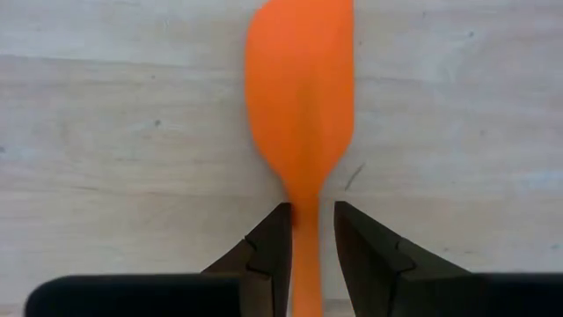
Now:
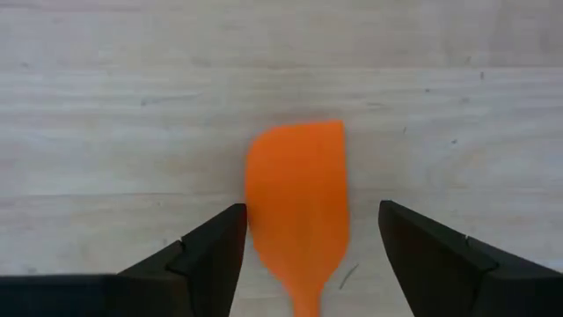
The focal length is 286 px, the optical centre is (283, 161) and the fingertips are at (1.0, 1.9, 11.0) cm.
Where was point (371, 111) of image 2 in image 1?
out of view
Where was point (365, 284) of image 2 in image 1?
[372, 186]
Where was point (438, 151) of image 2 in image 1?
[454, 41]
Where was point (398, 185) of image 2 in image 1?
[407, 76]
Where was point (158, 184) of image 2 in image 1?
[154, 55]
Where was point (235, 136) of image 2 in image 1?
[239, 5]
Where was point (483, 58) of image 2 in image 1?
out of view
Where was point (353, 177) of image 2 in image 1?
[360, 65]
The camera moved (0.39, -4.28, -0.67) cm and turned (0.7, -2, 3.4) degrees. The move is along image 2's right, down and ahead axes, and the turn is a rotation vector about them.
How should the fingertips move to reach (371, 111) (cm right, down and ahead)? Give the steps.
Match in image 1: out of view, so can't triangulate
Depth ~ 10.6 cm
Right of the camera = (x - centre x) * depth / focal length = (371 - 283) * 10.6 / 286 = 3.3 cm
Down from the camera = (y - centre y) * depth / focal length = (111 - 161) * 10.6 / 286 = -1.9 cm
Offset = (right, down, depth) - fingertips = (3.3, -1.9, 10.6) - (1.0, 1.9, 11.0) = (2.3, -3.8, -0.4) cm
Would closing now pinch that exact spot? no
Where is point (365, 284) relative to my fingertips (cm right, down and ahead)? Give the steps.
Match in image 1: (372, 186)
Lens distortion: small
Without the rotation = (372, 186) rotated by (-0.7, 2, -3.4) degrees = (385, 184)
Shift in y = 184 - 284 = -100 px
Pixels from centre = 184 - 161 = 23 px
Depth = (focal length * move down - pixels from centre * move ahead) / shift = (286 * (-4.28) - 23 * (-0.67)) / (-100) = (-1224.08 - (-15.41)) / (-100) = -1208.67 / (-100) = 12.1 cm
Right of the camera = (x - centre x) * depth / focal length = (365 - 283) * 12.1 / 286 = 3.5 cm
Down from the camera = (y - centre y) * depth / focal length = (284 - 161) * 12.1 / 286 = 5.2 cm
Offset = (right, down, depth) - fingertips = (3.5, 5.2, 12.1) - (1.0, 1.9, 11.0) = (2.5, 3.3, 1.1) cm
Would closing now pinch that exact spot? no
